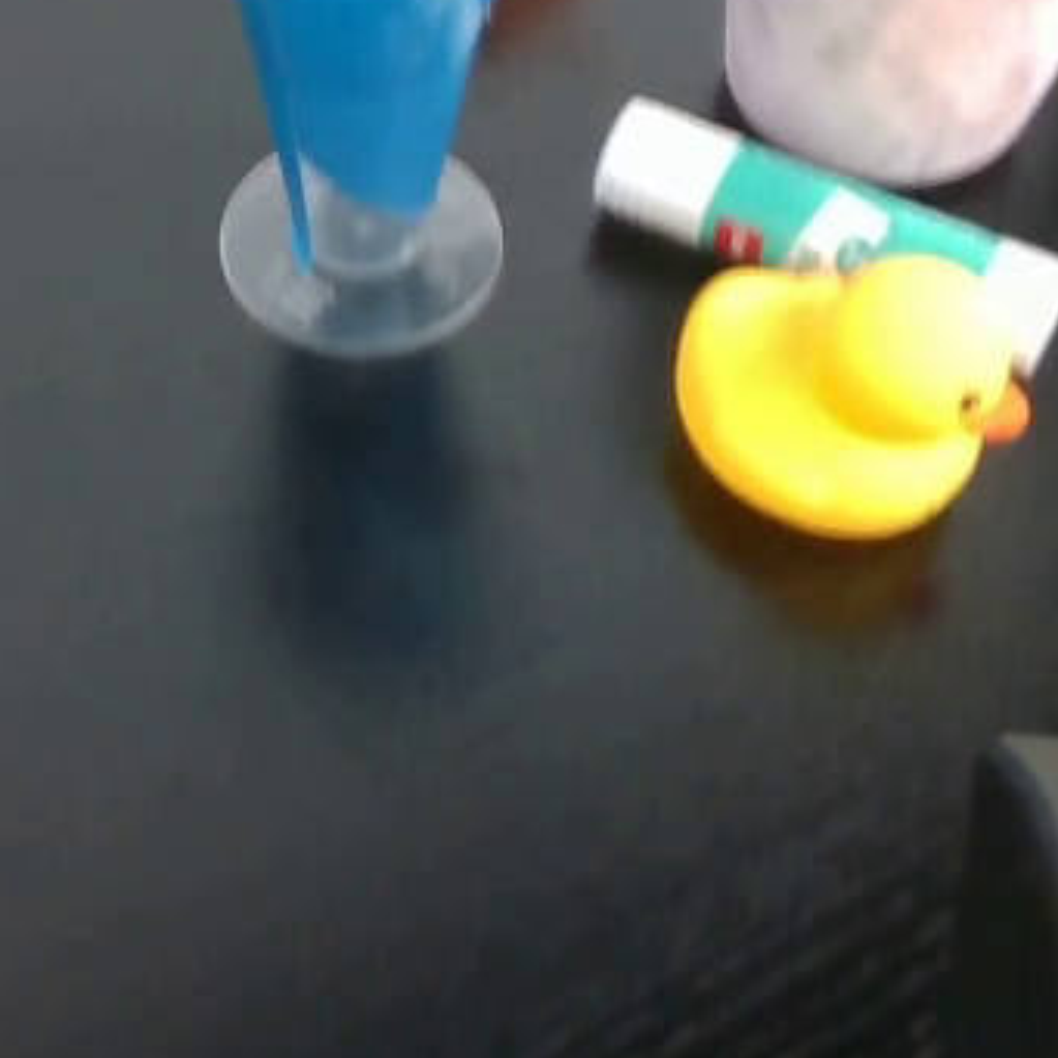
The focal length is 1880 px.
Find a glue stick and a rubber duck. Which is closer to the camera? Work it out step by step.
Glue stick: at (826, 218), depth ≈ 32.4 cm
Rubber duck: at (839, 395), depth ≈ 28.8 cm
Comparison: 28.8 < 32.4
Answer: rubber duck
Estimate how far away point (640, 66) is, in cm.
37.6
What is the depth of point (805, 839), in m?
0.27
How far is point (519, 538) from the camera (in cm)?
30.4
